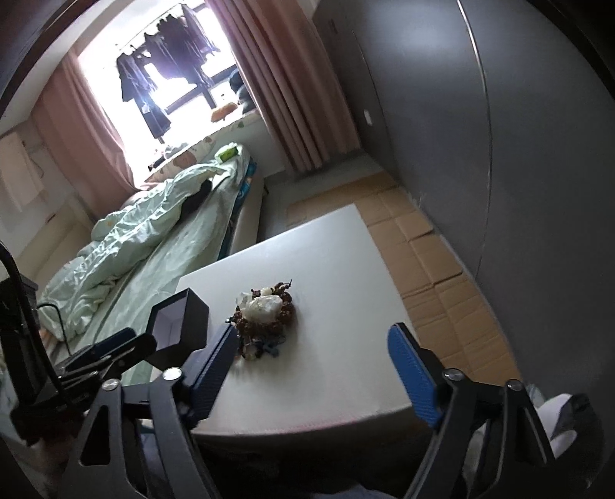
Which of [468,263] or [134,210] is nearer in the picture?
[468,263]

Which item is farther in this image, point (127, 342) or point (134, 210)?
point (134, 210)

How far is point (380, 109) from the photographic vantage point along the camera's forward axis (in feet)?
3.029

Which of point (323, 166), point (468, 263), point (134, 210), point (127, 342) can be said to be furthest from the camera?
point (323, 166)

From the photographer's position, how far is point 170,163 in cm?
161.1

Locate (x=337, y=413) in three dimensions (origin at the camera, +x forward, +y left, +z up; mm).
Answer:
(200, -26, -147)

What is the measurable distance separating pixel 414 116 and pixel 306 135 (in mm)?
995

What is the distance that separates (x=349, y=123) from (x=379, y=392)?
5.701ft

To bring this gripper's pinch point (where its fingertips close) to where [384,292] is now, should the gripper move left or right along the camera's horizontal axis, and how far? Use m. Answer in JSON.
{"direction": "right", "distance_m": 0.089}

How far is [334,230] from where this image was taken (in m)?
0.405

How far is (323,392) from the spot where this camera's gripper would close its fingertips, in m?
0.136

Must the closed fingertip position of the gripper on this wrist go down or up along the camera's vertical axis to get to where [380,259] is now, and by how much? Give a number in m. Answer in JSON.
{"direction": "up", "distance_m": 0.044}

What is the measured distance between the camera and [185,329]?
30.3cm

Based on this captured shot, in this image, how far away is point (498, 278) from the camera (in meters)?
0.510

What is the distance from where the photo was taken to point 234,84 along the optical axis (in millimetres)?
1458

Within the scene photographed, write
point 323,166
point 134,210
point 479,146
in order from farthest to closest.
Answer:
point 323,166, point 134,210, point 479,146

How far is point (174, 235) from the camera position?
29.67 inches

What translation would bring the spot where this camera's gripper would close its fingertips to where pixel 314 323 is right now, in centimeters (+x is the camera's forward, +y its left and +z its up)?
(16.5, -0.4, -3.8)

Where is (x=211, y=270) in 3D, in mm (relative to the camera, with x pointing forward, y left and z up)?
(483, 214, -12)

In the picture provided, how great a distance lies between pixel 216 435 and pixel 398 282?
2.423 feet

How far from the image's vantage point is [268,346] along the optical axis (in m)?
0.287

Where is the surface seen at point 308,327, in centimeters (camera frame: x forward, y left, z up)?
(29.4, 0.4, -8.0)

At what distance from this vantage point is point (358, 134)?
1.582 metres

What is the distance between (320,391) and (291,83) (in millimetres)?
1678

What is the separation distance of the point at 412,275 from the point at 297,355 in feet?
2.146

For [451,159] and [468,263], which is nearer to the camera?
[451,159]

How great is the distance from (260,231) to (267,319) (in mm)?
1200
